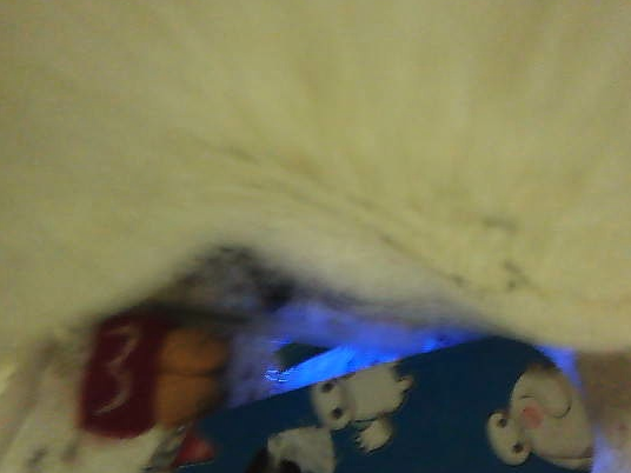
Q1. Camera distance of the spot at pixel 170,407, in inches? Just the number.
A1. 7.9

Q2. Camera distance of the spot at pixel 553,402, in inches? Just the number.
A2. 6.5

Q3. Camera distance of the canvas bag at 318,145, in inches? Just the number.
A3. 8.4

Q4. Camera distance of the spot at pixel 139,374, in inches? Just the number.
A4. 8.1

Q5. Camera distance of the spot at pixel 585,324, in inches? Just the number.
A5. 7.9

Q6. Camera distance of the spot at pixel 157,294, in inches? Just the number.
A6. 8.8

